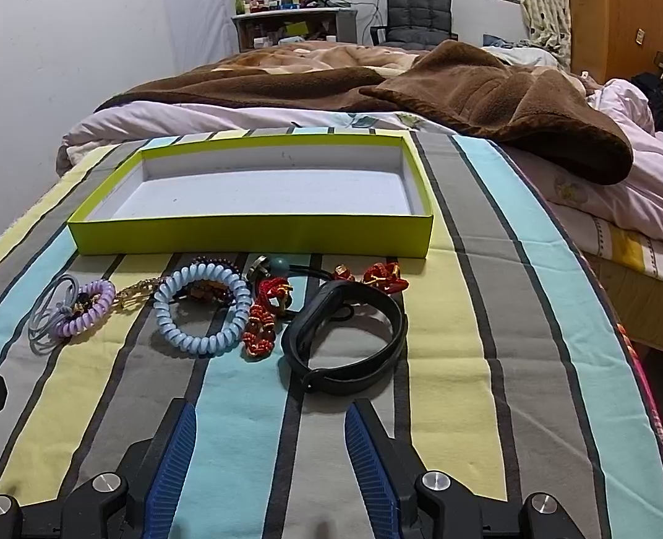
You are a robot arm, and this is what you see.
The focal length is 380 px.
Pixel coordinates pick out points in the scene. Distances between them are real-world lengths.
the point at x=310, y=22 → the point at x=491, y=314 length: 2667 millimetres.
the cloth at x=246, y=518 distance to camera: 126 millimetres.
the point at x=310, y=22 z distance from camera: 2234 millimetres.
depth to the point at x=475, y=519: 63 millimetres.
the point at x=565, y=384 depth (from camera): 175 millimetres.
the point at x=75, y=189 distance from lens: 381 millimetres.
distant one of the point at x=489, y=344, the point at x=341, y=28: The point at x=341, y=28.
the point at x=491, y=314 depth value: 217 millimetres.
